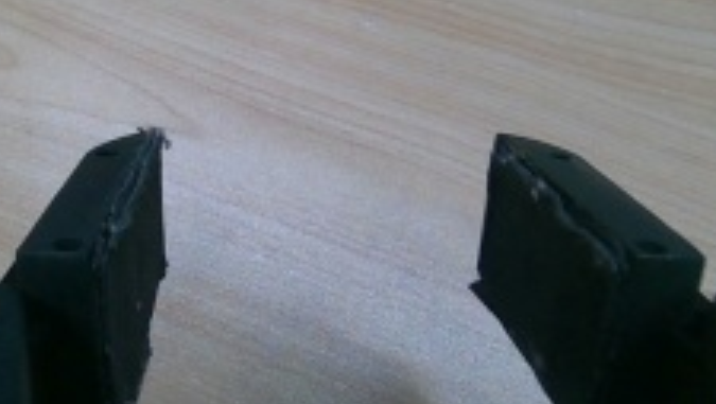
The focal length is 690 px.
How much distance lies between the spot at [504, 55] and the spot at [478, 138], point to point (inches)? 1.1 inches
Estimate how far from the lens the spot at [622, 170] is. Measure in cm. 15.8 centimetres
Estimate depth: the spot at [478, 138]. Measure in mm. 158 millimetres
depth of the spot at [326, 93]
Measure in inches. 6.3 inches
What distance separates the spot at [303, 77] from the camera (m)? 0.162 metres
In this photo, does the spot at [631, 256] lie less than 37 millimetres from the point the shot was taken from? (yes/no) No
